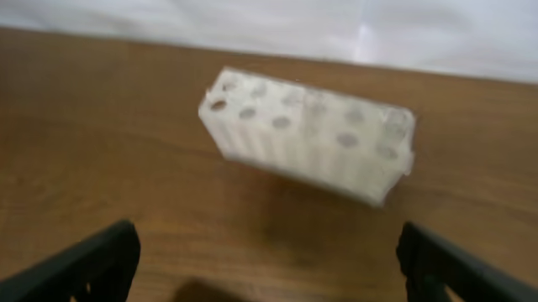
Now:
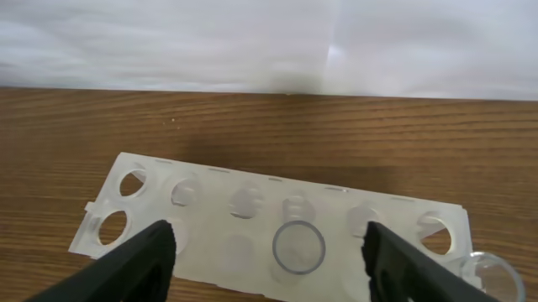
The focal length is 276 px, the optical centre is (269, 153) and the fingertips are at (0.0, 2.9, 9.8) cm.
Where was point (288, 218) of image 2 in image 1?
[311, 108]
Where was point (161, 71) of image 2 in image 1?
[242, 36]
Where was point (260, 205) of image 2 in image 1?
[297, 102]
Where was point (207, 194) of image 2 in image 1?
[270, 95]
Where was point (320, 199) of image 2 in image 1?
[331, 101]
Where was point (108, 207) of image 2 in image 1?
[217, 96]
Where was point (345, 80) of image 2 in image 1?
[371, 53]
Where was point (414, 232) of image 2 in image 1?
[382, 125]
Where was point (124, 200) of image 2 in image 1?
[225, 94]
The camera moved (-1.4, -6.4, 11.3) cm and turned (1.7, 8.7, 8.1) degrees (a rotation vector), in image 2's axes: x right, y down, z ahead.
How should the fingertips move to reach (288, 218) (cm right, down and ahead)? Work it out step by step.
Match in image 1: (311, 108)
Lens distortion: small
Corrected for the turn = (311, 108) rotated by (-1.7, -8.7, -8.1) degrees = (263, 114)
Disparity in y = 114 − 218 = -104 px
Pixels from centre = 114 − 153 = -39 px
Depth = (focal length × move down − pixels from centre × move ahead) / disparity = (276 × (-6.4) − (-39) × 11.3) / (-104) = (-1766.4 − (-440.7)) / (-104) = -1325.7 / (-104) = 12.7 cm
Right of the camera = (x − centre x) × depth / focal length = (288 − 269) × 12.7 / 276 = 0.9 cm
Down from the camera = (y − centre y) × depth / focal length = (218 − 153) × 12.7 / 276 = 3.0 cm
Offset = (right, down, depth) − fingertips = (0.9, 3.0, 12.7) − (0.0, 2.9, 9.8) = (0.9, 0.1, 2.9) cm
Between the fingers? no
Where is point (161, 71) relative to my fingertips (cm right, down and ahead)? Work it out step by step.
Match in image 1: (242, 36)
Lens distortion: small
Corrected for the turn = (242, 36) rotated by (-1.7, -8.7, -8.1) degrees = (183, 50)
Disparity in x = 183 − 161 = 22 px
Pixels from centre = 183 − 269 = -86 px
Depth = (focal length × move right − pixels from centre × move ahead) / disparity = (276 × (-1.4) − (-86) × 11.3) / 22 = (-386.4 − (-971.8)) / 22 = 585.4 / 22 = 26.6 cm
Right of the camera = (x − centre x) × depth / focal length = (161 − 269) × 26.6 / 276 = -10.4 cm
Down from the camera = (y − centre y) × depth / focal length = (71 − 153) × 26.6 / 276 = -7.9 cm
Offset = (right, down, depth) − fingertips = (-10.4, -7.9, 26.6) − (0.0, 2.9, 9.8) = (-10.4, -10.8, 16.8) cm
Between the fingers? no
